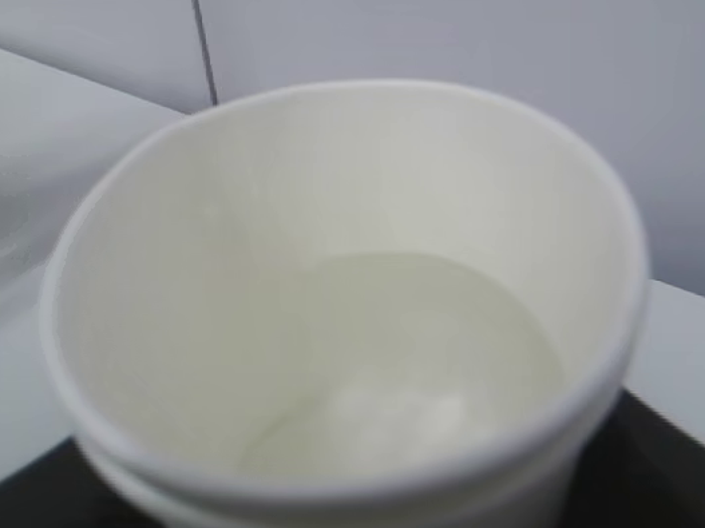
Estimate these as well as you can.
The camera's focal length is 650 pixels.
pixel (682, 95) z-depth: 11.3 inches
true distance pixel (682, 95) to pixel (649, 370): 4.8 inches
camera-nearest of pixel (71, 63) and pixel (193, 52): Pixel (193, 52)
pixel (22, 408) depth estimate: 11.1 inches
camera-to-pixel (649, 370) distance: 10.4 inches
